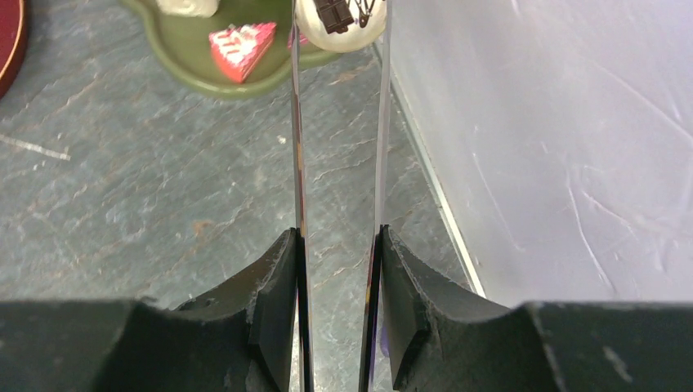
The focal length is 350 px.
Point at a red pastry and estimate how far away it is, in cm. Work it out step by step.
Position in the image: (241, 42)
Edges: (212, 56), (266, 51)
Size in pixels = sqrt((266 - 212)^2 + (56 - 51)^2) = 54 px
True size: about 5.5 cm
Distance = focal length * true size / size in pixels = 350 * 5.5 / 54 = 35.6 cm
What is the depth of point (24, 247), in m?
0.308
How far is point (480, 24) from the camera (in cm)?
34.1
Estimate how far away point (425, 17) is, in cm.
40.4
